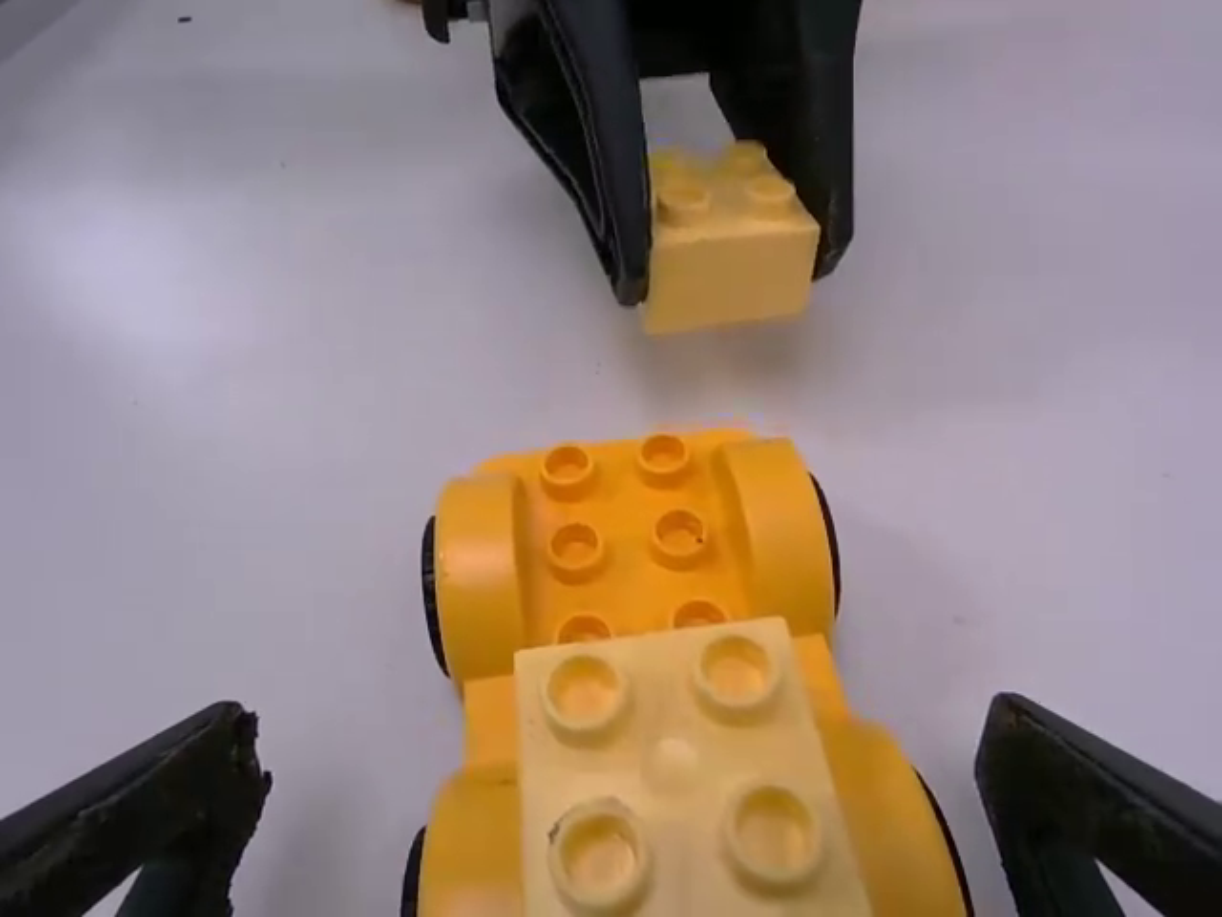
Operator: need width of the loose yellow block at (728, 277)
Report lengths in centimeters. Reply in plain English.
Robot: Just about 3.0 centimeters.
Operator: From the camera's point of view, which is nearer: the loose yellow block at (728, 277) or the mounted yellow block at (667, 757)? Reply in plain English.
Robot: The mounted yellow block, by the look of it.
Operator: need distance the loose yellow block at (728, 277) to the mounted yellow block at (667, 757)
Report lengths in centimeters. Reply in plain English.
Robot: 9.0 centimeters or so.
